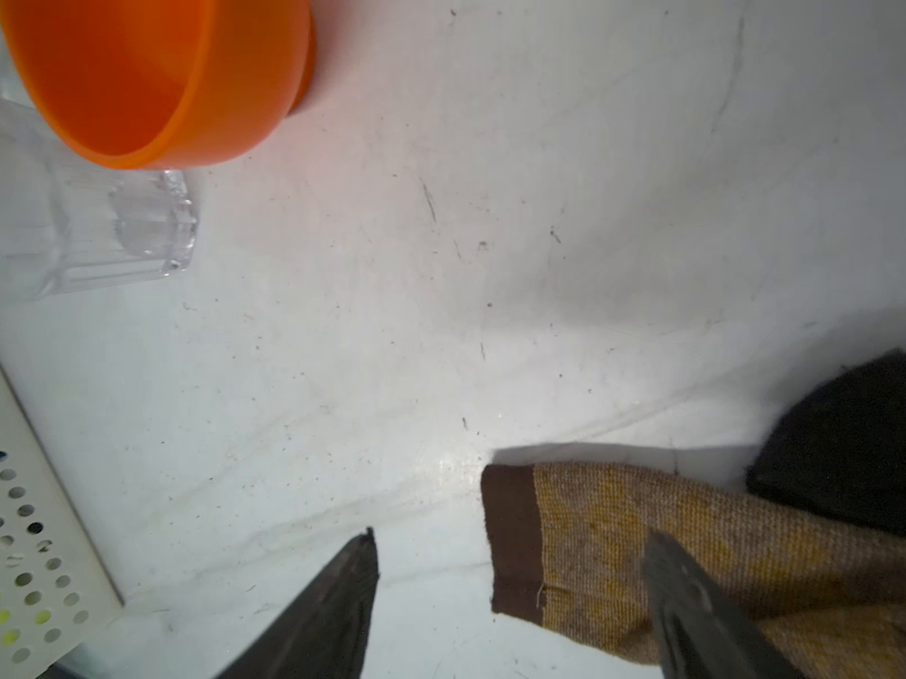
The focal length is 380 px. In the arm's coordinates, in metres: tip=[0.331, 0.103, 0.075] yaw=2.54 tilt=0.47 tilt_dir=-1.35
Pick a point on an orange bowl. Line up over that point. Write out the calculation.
Orange bowl: at (162, 83)
Going straight down, the gripper lands at: (556, 464)
Offset right in the image ≈ -0.158 m
Offset up in the image ≈ 0.134 m
Image right, in the arm's axes = (cos(yaw), sin(yaw)) = (cos(2.54), sin(2.54)) = (-0.824, 0.566)
Image up, in the arm's axes = (-sin(yaw), cos(yaw)) = (-0.566, -0.824)
Move = offset right · image right + offset up · image up = -0.158 · (-0.824, 0.566) + 0.134 · (-0.566, -0.824) = (0.054, -0.200) m
Goal = tip + move = (0.331, 0.103) + (0.054, -0.200) = (0.385, -0.097) m
Length of the move = √(0.054² + (-0.200)²) = 0.207 m
Already lined up (within 0.02 m)? 0.207 ≥ 0.02, so no
